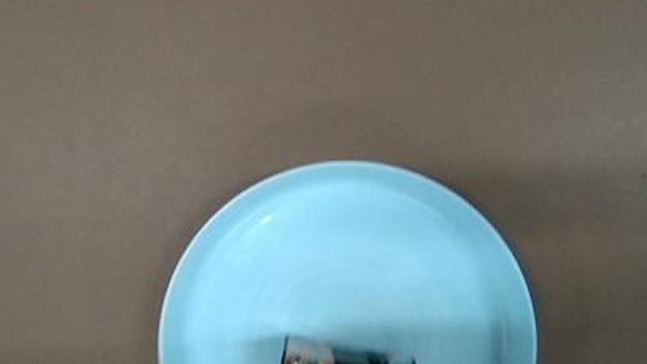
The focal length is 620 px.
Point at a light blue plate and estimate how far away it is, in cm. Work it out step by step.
Location: (364, 256)
Edges: (159, 345), (534, 345)
Span in the image = 534 − 159 = 375 px
Actual span ≈ 18.8 cm
Depth = focal length × actual span ÷ span in the image = 620 × 18.8 ÷ 375 = 31.1 cm
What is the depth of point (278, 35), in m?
0.31
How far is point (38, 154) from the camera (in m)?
0.32
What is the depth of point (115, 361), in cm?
33.2
